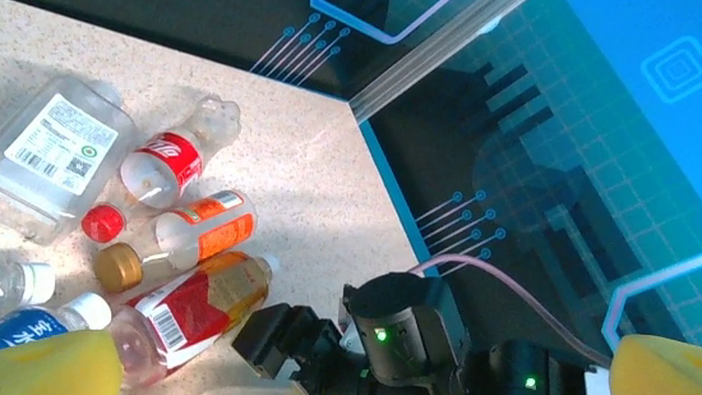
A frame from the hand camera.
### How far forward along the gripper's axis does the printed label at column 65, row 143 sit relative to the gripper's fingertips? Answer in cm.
Around 30.4 centimeters to go.

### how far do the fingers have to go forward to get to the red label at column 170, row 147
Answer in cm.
About 36.9 centimeters.

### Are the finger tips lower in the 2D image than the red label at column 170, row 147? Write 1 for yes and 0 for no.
1.

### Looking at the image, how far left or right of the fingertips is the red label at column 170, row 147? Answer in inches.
That's 7.4 inches left.

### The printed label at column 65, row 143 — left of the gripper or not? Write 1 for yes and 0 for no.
1

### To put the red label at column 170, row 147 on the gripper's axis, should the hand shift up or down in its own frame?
You'd move down.

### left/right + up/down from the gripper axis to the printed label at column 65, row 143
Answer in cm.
Shift 24.8 centimeters left and 9.0 centimeters down.

